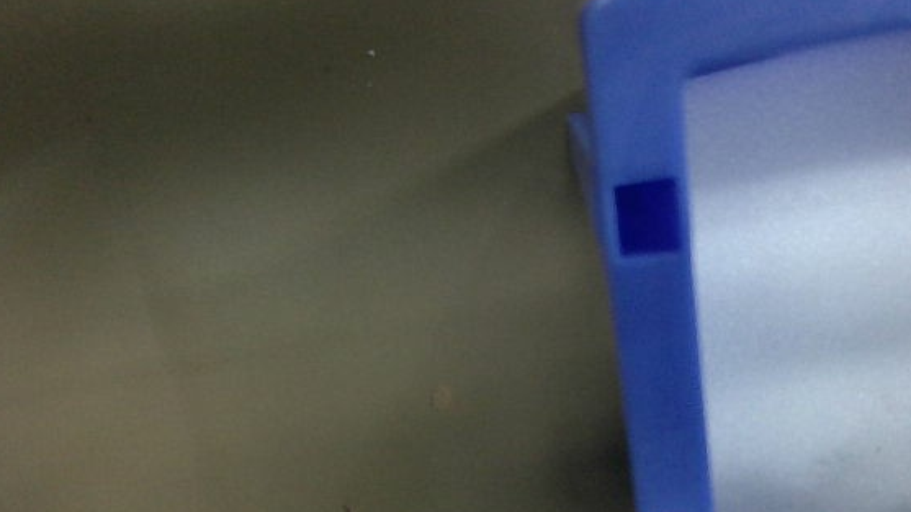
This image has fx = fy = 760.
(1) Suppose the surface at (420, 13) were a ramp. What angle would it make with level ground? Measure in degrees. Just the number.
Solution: 0
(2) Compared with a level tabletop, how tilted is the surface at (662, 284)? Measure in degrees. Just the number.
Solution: 7
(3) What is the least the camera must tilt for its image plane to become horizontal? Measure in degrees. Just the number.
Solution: 14
